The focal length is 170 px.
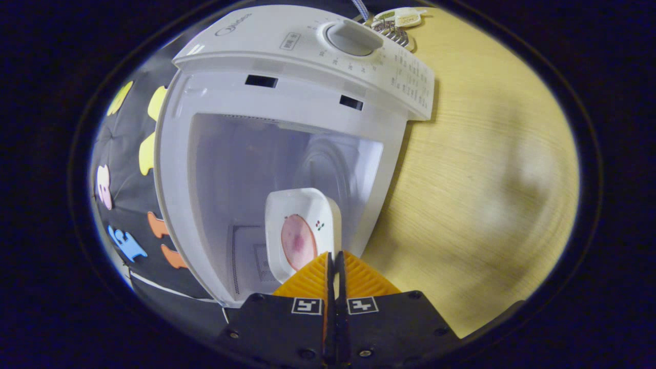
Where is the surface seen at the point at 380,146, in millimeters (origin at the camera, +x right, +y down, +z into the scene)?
(55, -51, 164)

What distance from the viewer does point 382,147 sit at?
0.533ft

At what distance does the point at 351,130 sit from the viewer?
0.141 m

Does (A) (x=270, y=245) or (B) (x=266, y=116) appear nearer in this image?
(B) (x=266, y=116)

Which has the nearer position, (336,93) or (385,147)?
(336,93)

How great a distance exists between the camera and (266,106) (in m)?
0.102

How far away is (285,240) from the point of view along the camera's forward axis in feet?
0.711

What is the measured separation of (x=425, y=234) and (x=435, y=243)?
0.66 inches

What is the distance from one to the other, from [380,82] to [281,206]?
0.671 feet

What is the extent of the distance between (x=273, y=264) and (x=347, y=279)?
0.592ft

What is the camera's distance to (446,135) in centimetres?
12.3

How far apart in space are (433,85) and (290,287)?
9.65 inches

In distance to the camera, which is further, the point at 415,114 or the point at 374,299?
the point at 415,114

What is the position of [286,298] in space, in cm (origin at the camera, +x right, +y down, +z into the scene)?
(-2.2, 6.4, 6.3)

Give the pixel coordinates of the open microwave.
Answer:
(287, 128)

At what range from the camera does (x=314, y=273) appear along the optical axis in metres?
0.101

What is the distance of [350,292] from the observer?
7.7 cm

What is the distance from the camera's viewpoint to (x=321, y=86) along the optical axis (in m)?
0.111
